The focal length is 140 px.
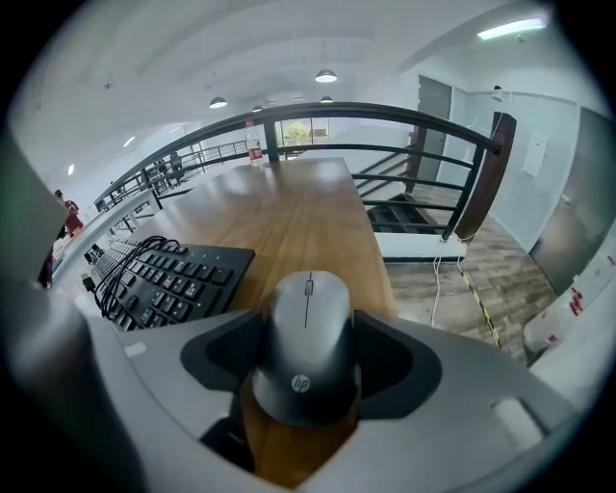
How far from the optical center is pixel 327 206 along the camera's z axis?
0.251 meters

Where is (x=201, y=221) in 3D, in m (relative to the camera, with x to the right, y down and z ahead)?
(-0.214, -0.044, 0.252)

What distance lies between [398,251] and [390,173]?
1.559 meters

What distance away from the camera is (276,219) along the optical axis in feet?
0.758

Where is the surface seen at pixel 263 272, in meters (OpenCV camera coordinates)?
(-0.047, 0.031, 0.146)

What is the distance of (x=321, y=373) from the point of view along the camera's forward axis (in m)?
0.060

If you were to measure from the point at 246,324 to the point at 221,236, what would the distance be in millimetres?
180

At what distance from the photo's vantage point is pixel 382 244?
1117mm

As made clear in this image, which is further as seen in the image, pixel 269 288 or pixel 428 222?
pixel 428 222

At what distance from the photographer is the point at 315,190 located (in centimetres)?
31.8

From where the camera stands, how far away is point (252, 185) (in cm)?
39.7

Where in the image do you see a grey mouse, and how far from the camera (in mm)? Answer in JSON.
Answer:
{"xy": [306, 337], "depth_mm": 71}

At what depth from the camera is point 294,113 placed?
598 millimetres

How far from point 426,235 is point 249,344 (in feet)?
5.140

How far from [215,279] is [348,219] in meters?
0.187

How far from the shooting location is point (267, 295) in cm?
12.6

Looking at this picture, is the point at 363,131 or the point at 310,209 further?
the point at 363,131

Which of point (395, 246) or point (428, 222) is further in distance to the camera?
point (428, 222)
